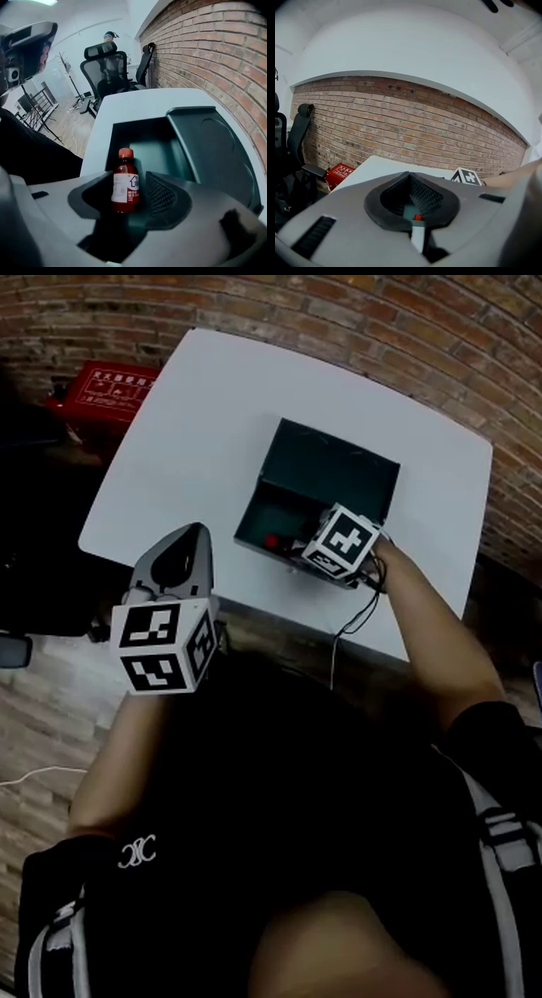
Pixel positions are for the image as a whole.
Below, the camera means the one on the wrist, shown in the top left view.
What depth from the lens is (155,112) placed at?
26.8cm

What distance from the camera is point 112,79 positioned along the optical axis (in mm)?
771

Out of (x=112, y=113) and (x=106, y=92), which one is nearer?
(x=112, y=113)

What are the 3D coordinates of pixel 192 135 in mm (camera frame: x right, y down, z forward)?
(101, 4, 118)

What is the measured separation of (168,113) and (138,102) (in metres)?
0.197

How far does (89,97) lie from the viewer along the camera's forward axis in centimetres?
220.9

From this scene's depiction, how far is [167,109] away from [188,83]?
18.22 inches

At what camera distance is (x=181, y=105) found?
282 millimetres

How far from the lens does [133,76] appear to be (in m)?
1.462

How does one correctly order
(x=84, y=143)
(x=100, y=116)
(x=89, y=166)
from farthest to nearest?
(x=84, y=143)
(x=100, y=116)
(x=89, y=166)

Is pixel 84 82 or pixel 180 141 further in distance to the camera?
pixel 84 82

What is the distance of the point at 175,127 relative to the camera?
0.134 m

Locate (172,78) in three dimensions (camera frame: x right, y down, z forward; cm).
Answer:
(40.6, -56.3, 67.3)

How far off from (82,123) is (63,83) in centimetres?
230.9

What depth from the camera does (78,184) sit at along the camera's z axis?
0.050 metres

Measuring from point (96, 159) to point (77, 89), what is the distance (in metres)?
3.018

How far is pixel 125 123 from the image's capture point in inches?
6.68
